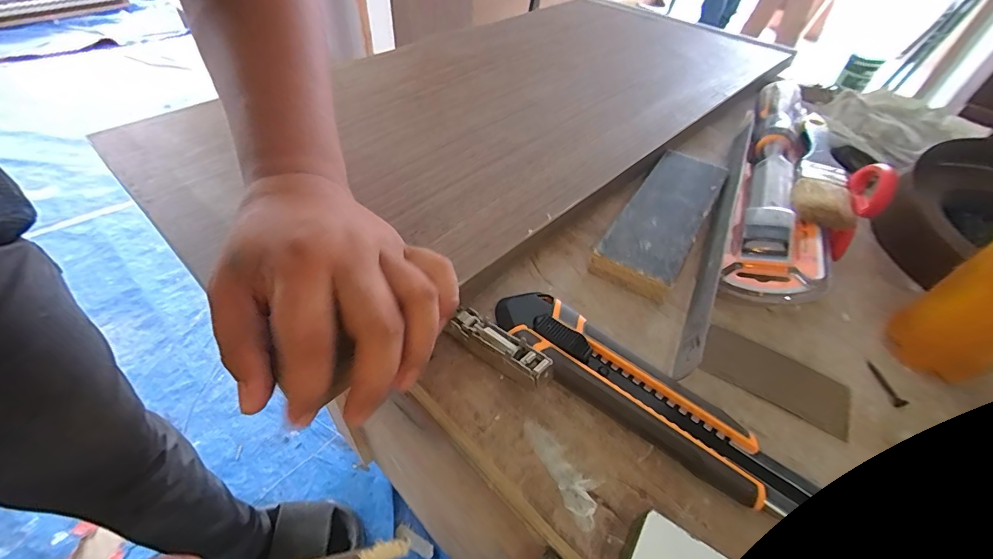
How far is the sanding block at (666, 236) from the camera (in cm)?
34.3
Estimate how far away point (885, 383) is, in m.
0.259
